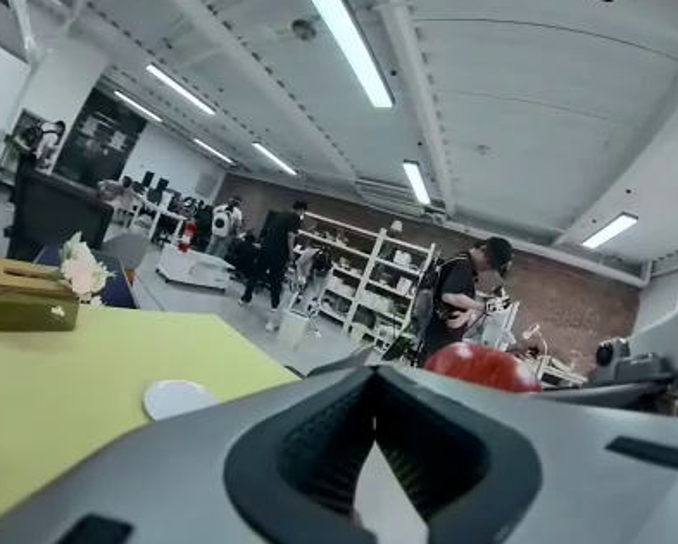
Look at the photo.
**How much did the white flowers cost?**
The photo doesn't show what the flowers cost, so I can't tell.

**How far are the surface at <254, 216> and the small white plate seen at <176, 398> from each other? Measure in meters.**
5.38 meters.

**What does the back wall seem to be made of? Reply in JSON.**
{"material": "brick"}

**Please report the distance between the lens and the surface at <382, 304>. Measure in meters.**
4.69 meters.

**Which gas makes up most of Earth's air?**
Nitrogen

**The surface at <533, 266> vs the small white plate seen at <176, 398>, which is nearer the lens?**
The small white plate seen at <176, 398>.

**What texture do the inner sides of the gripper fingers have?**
Ridged

**I'd like the distance from the camera to the surface at <182, 56>. Measure in meters.**
2.77 meters.

